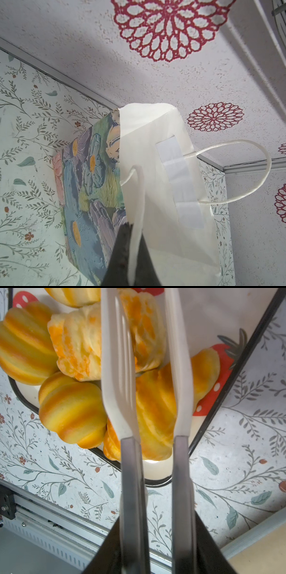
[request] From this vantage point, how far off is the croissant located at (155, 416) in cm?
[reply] That's 13.4 centimeters.
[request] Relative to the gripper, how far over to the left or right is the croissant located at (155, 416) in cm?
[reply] Roughly 0.4 centimeters left.
